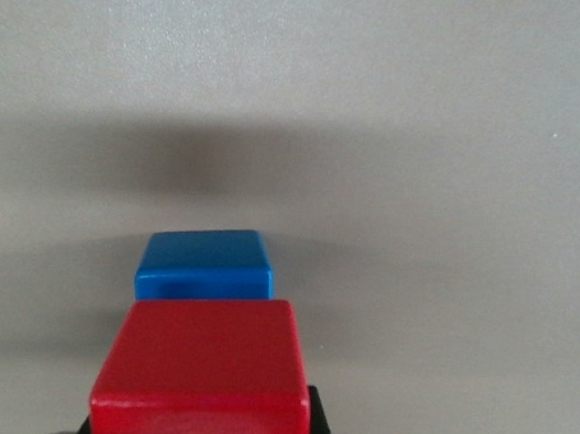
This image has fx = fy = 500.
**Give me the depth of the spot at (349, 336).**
~0.241 m.

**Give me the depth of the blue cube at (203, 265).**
~0.179 m.

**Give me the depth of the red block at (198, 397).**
~0.109 m.

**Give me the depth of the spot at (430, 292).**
~0.242 m.

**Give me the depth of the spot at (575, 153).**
~0.235 m.

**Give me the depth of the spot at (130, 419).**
~0.107 m.

